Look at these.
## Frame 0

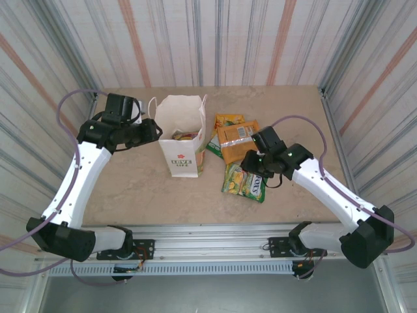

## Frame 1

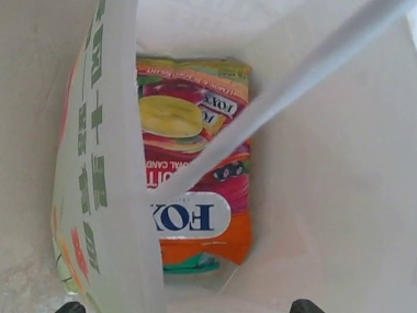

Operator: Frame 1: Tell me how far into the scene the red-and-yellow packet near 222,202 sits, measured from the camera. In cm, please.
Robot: Roughly 31 cm from the viewpoint.
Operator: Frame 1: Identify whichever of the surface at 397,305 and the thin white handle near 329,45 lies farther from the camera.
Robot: The thin white handle near 329,45 lies farther out.
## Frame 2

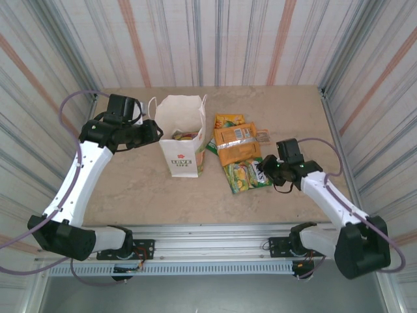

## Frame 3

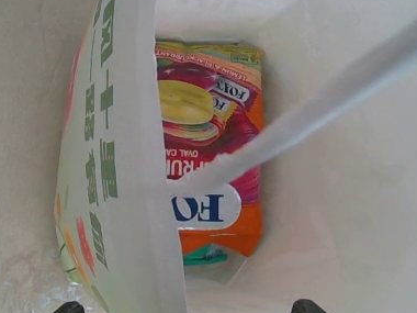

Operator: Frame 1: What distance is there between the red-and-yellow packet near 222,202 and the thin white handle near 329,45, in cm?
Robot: Estimated: 13 cm.
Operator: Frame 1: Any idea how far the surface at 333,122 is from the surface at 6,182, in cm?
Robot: Roughly 24 cm in a straight line.
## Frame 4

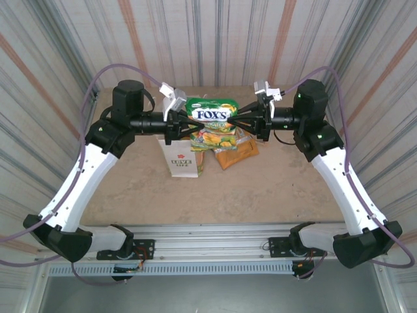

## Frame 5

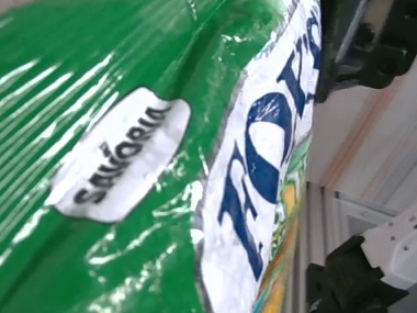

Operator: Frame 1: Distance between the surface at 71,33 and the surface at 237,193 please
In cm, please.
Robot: About 20 cm, straight-line.
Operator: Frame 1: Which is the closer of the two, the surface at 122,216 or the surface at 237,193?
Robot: It looks like the surface at 122,216 is nearer.
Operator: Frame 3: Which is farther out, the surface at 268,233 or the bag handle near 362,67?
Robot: My answer is the surface at 268,233.
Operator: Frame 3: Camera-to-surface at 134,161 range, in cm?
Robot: It's 9 cm away.
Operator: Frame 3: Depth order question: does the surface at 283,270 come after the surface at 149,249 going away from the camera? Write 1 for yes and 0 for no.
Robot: 1
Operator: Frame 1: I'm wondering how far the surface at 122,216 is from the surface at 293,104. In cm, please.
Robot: Somewhere around 23 cm.
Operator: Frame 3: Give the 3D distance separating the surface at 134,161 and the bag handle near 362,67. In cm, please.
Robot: About 19 cm apart.
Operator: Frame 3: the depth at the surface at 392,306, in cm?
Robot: Somewhere near 21 cm.
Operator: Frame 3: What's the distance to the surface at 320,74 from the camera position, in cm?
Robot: Around 29 cm.
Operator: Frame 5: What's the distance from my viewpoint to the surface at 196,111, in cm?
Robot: Depth: 7 cm.
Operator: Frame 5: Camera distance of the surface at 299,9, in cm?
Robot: Estimated at 10 cm.
